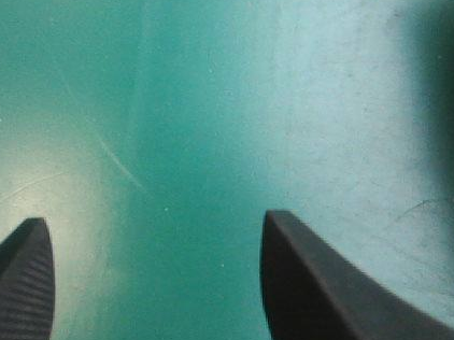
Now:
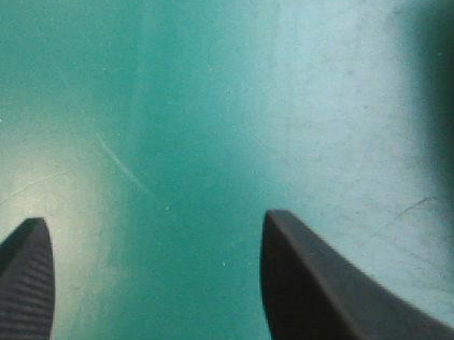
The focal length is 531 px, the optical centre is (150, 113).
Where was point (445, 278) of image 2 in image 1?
[444, 280]
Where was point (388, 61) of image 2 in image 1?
[389, 64]
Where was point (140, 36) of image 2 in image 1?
[140, 36]
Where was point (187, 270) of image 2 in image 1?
[187, 271]
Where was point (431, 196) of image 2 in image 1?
[431, 199]
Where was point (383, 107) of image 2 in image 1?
[383, 109]
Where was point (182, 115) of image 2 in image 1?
[182, 116]
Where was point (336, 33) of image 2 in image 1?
[336, 35]
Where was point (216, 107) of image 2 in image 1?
[216, 108]
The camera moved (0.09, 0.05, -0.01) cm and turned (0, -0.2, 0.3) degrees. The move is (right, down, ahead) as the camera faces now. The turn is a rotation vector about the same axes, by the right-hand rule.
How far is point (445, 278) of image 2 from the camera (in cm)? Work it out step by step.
In image 1: (444, 280)
Lens distortion: small
With the camera's turn undone = (444, 280) rotated by (0, 0.2, -0.3) degrees = (447, 279)
Disparity in x = 447 − 445 = 2 px, too small to triangulate
Estimated depth ≈ 24.6 cm
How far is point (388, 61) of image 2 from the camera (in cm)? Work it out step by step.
In image 1: (389, 64)
Lens distortion: small
With the camera's turn undone = (389, 64) rotated by (0, 0.2, -0.3) degrees = (391, 63)
Disparity in x = 391 − 388 = 3 px, too small to triangulate
Estimated depth ≈ 26.0 cm
